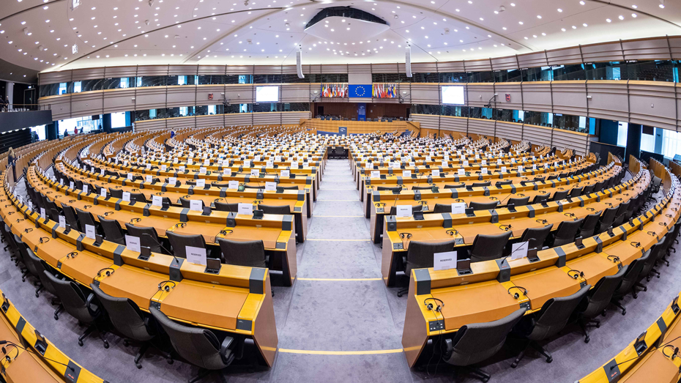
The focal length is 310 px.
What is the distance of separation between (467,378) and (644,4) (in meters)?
17.4

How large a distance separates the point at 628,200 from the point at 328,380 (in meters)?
9.04

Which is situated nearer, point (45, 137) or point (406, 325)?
point (406, 325)

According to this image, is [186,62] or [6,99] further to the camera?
[186,62]

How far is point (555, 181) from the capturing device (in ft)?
33.9

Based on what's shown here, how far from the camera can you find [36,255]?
4.94m

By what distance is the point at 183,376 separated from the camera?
12.6 feet

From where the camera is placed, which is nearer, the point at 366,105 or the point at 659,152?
the point at 659,152

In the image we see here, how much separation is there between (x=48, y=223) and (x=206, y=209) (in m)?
2.90

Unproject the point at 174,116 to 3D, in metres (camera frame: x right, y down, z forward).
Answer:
(-18.42, -8.38, 34.88)

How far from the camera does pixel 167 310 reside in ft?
12.4

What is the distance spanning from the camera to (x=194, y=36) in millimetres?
25797

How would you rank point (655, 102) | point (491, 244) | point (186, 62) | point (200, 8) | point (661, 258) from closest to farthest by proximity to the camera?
point (491, 244), point (661, 258), point (655, 102), point (200, 8), point (186, 62)

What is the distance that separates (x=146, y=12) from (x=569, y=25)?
957 inches

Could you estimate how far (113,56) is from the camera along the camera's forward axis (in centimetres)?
2711

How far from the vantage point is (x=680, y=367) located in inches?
109

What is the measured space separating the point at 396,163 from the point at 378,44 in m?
21.8

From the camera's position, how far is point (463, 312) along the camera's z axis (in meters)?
3.68

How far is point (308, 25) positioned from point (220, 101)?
15501 millimetres

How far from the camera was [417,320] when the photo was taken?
3.78 metres

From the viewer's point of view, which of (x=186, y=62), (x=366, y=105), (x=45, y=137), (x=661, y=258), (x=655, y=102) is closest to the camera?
(x=661, y=258)

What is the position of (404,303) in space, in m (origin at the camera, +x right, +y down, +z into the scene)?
(1.08, 1.90, 5.32)

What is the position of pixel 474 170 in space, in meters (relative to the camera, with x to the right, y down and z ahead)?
(5.71, -0.91, 13.41)
